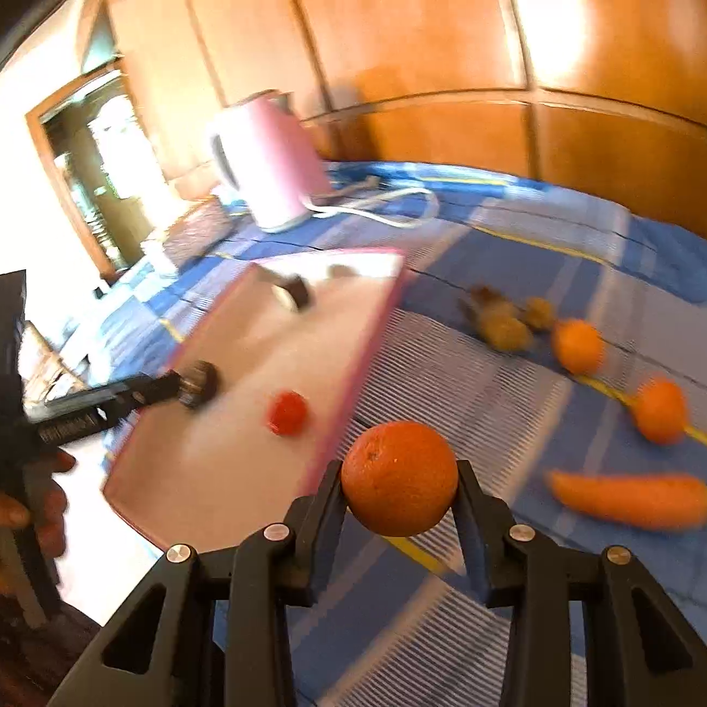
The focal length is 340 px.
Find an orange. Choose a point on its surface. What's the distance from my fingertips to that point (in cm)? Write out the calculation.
Where the fingertips would meet: pixel (401, 471), depth ≈ 12.9 cm
Orange: pixel (400, 479), depth ≈ 9.3 cm
Ahead = object depth − fingertip depth = 9.3 − 12.9 = -3.6 cm
Right of the fingertips ≈ 0.0 cm
Down from the fingertips ≈ -0.8 cm
Distance = √(ahead² + right² + down²) = √((-3.6)² + 0.0² + (-0.8)²) = 3.7 cm
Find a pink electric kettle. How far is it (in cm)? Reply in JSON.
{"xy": [264, 153], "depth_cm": 39.3}
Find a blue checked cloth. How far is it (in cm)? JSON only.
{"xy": [397, 629], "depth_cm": 13.2}
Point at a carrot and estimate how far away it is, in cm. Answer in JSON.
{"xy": [657, 502], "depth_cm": 12.4}
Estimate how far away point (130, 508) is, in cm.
19.2
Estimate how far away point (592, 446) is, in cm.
17.6
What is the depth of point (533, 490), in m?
0.168
